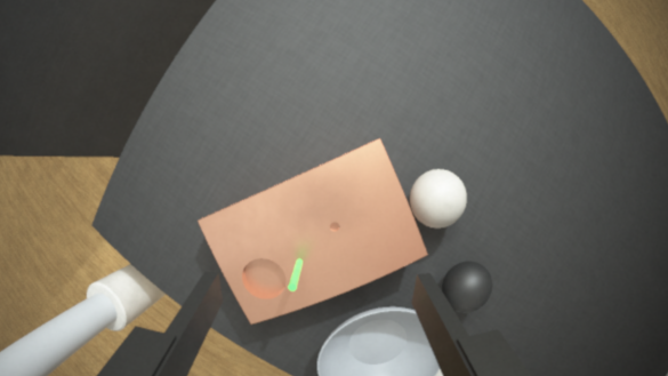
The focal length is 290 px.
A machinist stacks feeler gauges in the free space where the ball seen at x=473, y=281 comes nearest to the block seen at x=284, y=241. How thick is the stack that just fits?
6 centimeters
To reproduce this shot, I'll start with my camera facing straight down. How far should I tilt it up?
6°
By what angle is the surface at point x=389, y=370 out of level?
38°
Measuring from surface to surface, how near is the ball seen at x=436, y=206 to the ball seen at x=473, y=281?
6 centimeters
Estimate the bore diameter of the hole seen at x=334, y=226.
1 centimeter
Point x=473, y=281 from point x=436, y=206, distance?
11 centimeters
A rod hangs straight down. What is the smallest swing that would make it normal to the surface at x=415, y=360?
42°
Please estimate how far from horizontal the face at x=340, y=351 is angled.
38°
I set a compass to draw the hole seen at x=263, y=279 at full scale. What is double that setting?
5 centimeters
